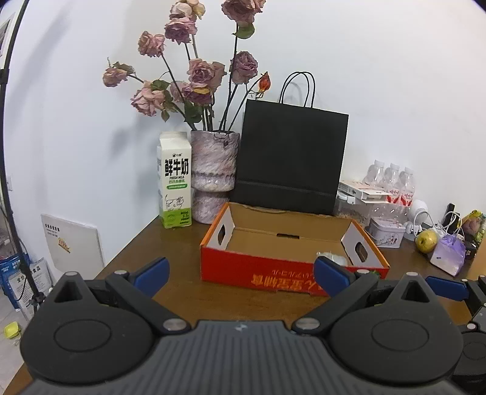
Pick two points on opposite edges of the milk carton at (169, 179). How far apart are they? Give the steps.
True span ~ 7.7 cm
Opposite edges: (158, 180), (190, 179)
Span in pixels = sqrt((190 - 158)**2 + (180 - 179)**2) = 32 px
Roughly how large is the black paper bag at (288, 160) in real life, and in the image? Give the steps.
True span ~ 25.5 cm
Opposite edges: (281, 209), (298, 106)
Span in pixels = sqrt((298 - 281)**2 + (209 - 106)**2) = 104 px
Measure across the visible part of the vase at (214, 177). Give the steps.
True span ~ 10.7 cm
Opposite edges: (191, 177), (234, 177)
Span in pixels = 234 - 191 = 43 px
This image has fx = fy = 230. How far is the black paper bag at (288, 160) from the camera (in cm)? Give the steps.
Depth = focal length * true span / span in pixels = 230 * 25.5 / 104 = 56.4 cm
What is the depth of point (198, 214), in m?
0.593
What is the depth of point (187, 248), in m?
0.473
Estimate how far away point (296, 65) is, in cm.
54.6
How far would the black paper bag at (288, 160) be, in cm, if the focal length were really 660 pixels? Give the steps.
Depth = focal length * true span / span in pixels = 660 * 25.5 / 104 = 161.8 cm
